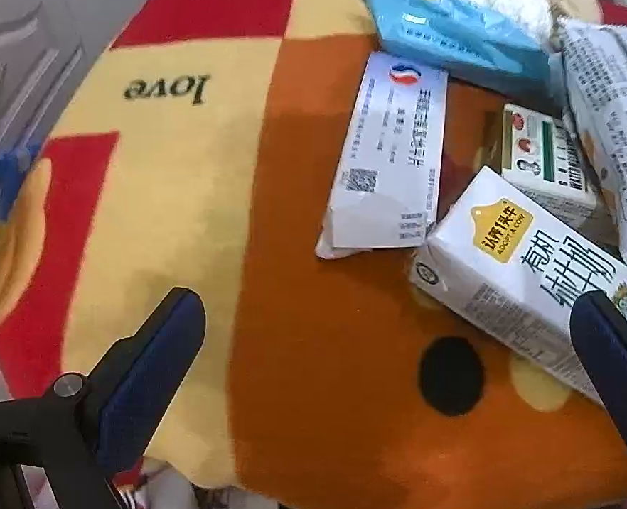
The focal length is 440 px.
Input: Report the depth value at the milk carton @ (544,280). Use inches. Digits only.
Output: 5.5
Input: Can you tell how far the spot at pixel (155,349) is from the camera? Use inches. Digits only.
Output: 3.7
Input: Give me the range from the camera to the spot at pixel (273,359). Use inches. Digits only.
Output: 6.8
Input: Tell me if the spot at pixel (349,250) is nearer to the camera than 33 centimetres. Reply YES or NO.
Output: YES
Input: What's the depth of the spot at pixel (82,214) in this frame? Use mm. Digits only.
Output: 204
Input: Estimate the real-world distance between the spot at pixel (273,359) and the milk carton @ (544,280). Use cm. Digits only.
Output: 10.7
